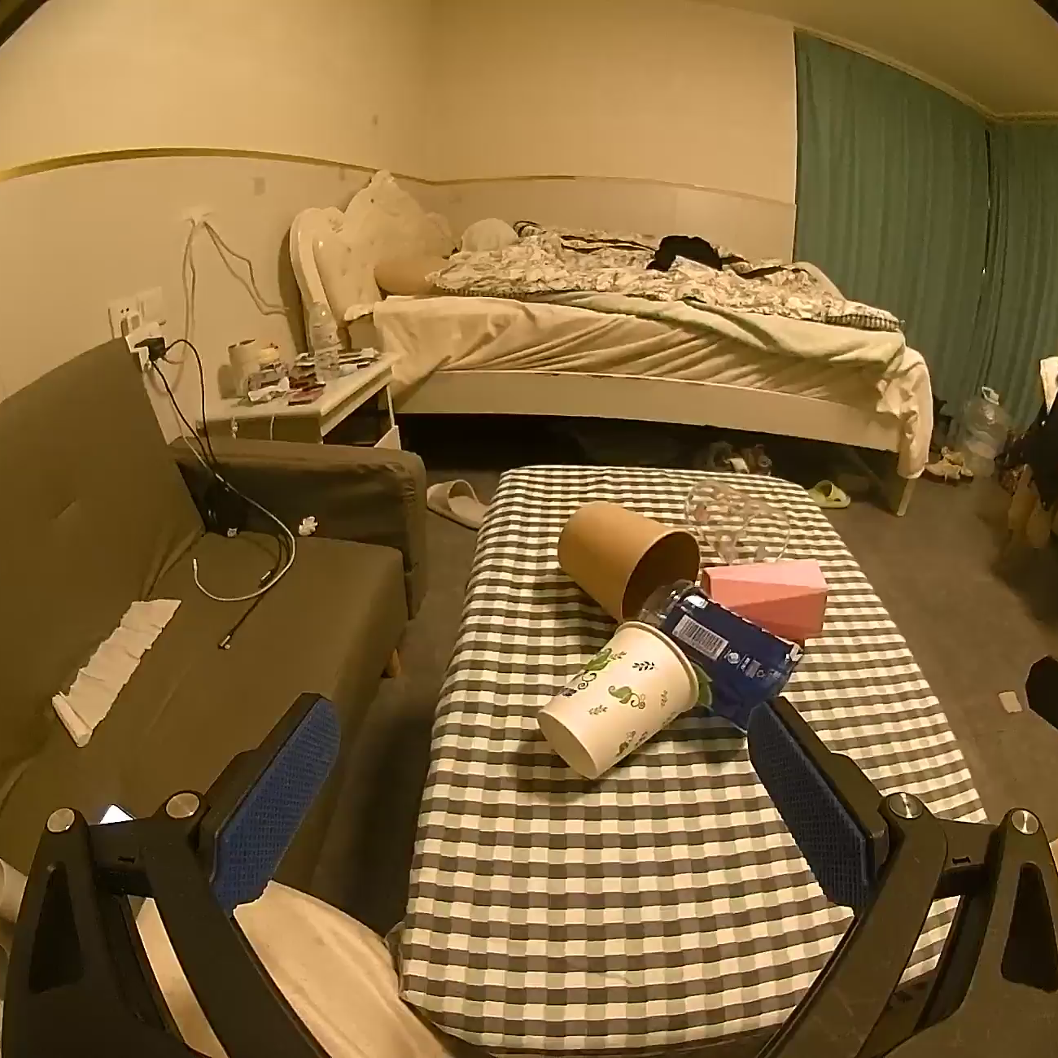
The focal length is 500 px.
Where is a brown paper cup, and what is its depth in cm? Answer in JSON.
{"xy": [625, 562], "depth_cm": 34.7}
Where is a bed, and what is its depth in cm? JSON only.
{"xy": [641, 343], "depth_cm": 133.6}
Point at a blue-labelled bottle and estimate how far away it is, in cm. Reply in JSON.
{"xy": [731, 660], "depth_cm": 28.8}
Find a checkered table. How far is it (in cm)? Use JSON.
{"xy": [641, 855], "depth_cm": 24.4}
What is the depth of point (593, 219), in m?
2.29
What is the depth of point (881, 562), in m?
1.29
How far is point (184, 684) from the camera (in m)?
0.56
